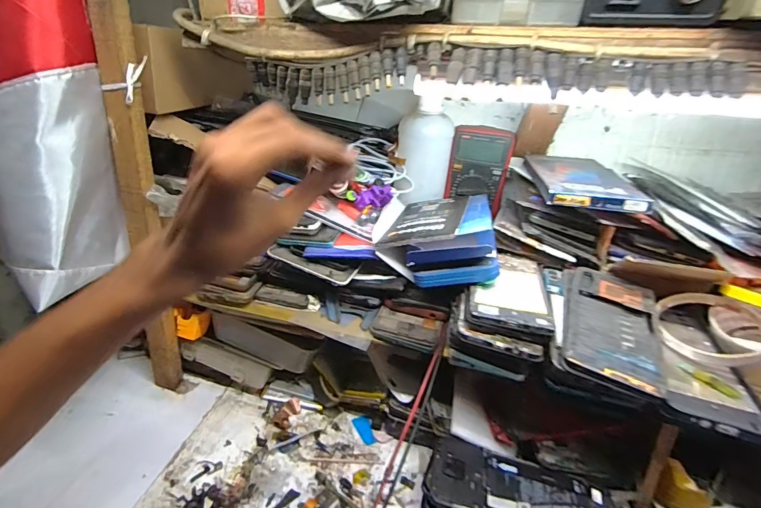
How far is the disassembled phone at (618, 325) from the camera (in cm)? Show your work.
Edge pixels: (566, 271), (662, 396)
True span parallel to the image plane: about 14.8 cm
Apparent span = sqrt((662 - 566)^2 + (396 - 271)^2) = 158 px
Focal length: about 400 px
Distance from the camera = focal length * true span / apparent span = 400 * 14.8 / 158 = 37.5 cm
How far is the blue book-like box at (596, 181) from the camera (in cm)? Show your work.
Edge pixels: (535, 185), (650, 198)
True span parallel to the image plane: about 14.6 cm
Apparent span = sqrt((650 - 535)^2 + (198 - 185)^2) = 116 px
Distance from the camera = focal length * true span / apparent span = 400 * 14.6 / 116 = 50.3 cm
